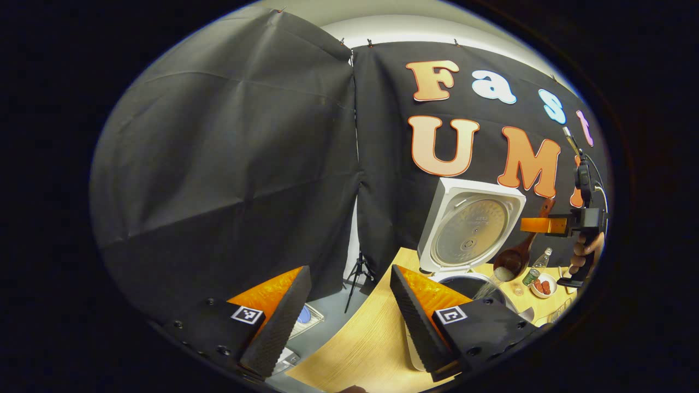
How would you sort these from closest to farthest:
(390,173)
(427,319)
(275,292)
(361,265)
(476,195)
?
1. (427,319)
2. (275,292)
3. (476,195)
4. (390,173)
5. (361,265)

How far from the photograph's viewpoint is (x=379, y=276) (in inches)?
44.59

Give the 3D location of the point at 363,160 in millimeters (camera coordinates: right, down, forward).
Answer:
(77, -243, 938)

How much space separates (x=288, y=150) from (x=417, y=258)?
2.325 feet

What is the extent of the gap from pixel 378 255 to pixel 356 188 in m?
0.514

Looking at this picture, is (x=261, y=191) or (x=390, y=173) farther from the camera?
(x=390, y=173)

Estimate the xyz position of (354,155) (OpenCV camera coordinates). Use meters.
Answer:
(0.029, -0.271, 0.923)

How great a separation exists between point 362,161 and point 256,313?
3.075ft

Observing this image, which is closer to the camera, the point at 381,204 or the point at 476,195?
the point at 476,195

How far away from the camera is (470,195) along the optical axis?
259 millimetres

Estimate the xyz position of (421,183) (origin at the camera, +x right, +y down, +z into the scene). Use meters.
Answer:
(0.355, -0.089, 0.802)

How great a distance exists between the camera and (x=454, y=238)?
1.024 feet

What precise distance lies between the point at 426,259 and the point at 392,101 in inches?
34.45

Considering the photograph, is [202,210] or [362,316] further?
[362,316]

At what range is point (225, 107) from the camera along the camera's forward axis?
1.033 ft

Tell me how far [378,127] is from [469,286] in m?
0.889

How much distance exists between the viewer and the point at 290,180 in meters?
0.570

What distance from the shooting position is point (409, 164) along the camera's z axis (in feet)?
2.712

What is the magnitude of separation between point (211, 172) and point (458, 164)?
2.953 feet

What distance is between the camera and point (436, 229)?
295mm

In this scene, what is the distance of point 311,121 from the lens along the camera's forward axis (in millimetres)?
590

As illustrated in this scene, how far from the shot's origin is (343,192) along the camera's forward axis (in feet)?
2.896

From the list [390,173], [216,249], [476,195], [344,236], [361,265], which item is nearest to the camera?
[476,195]
